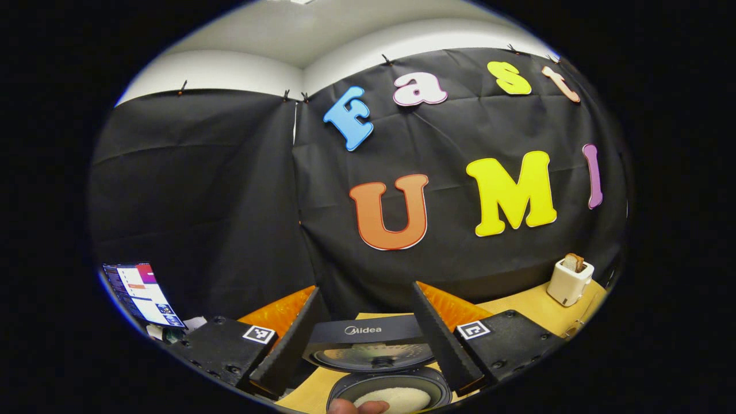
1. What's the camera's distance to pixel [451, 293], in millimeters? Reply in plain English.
Seen from the camera, pixel [451, 293] lies at a depth of 570 mm.
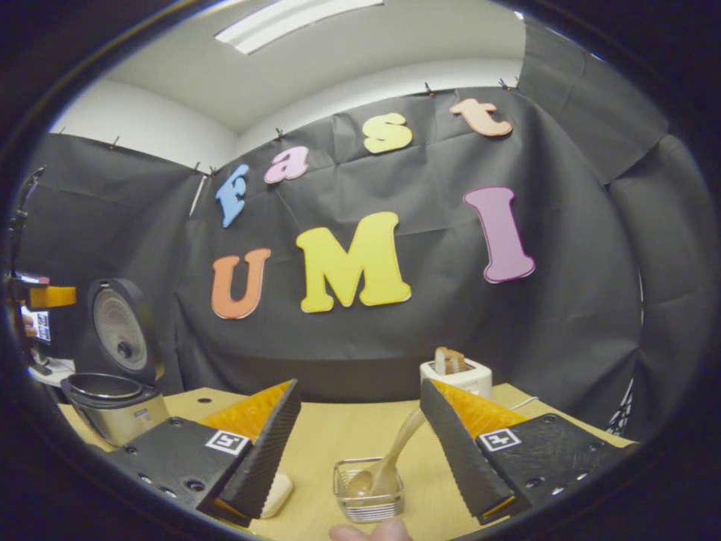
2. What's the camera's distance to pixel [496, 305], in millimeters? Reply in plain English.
Seen from the camera, pixel [496, 305] lies at a depth of 603 mm.
